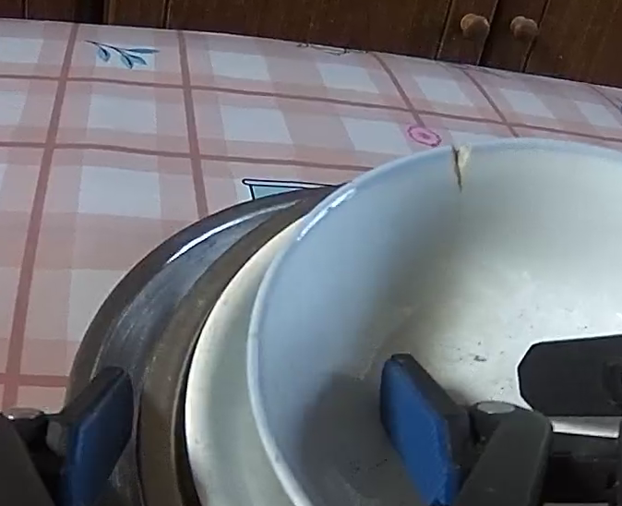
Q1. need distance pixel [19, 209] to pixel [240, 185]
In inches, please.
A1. 3.8 in

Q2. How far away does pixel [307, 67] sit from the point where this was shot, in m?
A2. 0.409 m

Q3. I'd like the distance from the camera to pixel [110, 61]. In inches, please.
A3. 14.3 in

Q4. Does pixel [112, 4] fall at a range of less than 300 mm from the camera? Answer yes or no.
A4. No

